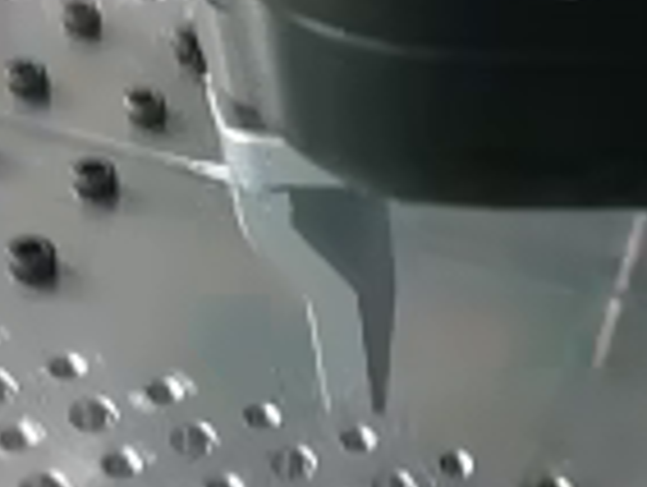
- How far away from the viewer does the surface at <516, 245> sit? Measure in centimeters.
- Approximately 32.3 cm.
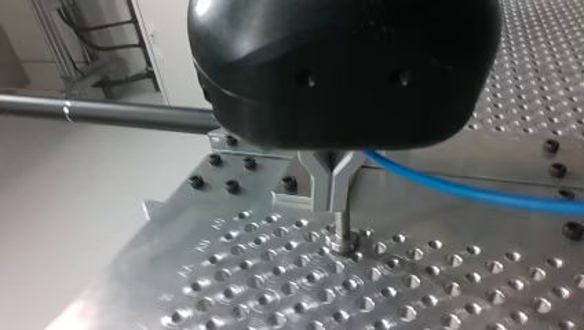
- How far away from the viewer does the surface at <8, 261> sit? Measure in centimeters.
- Approximately 129.9 cm.
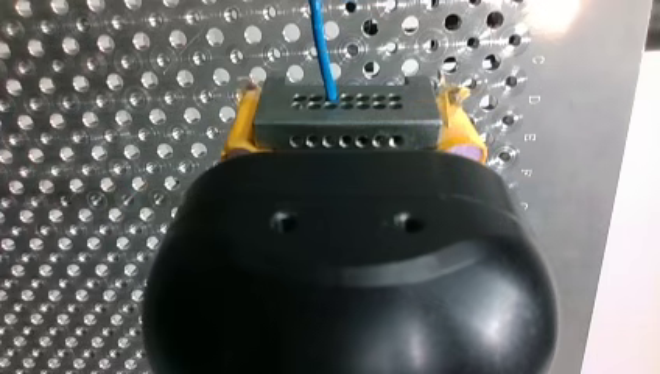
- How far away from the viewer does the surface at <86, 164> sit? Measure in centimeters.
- Approximately 28.4 cm.
